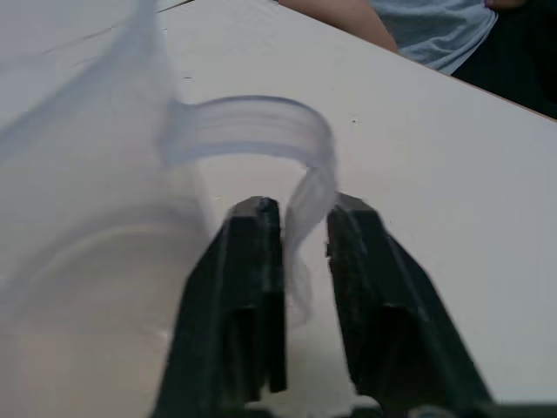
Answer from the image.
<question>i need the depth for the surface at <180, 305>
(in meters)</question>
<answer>Approximately 0.063 m</answer>
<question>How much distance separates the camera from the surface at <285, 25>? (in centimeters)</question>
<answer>Approximately 27.6 cm</answer>
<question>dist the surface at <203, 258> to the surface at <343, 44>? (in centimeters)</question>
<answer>Approximately 24.0 cm</answer>
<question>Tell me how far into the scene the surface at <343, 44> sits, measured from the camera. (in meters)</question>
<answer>Approximately 0.258 m</answer>
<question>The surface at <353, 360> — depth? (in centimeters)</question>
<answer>Approximately 6.9 cm</answer>
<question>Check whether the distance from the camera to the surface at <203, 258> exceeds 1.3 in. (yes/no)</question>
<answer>Yes</answer>
